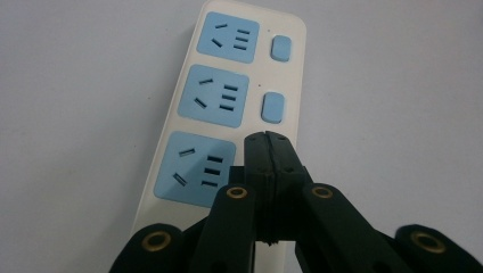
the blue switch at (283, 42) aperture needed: 11mm
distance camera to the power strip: 139mm
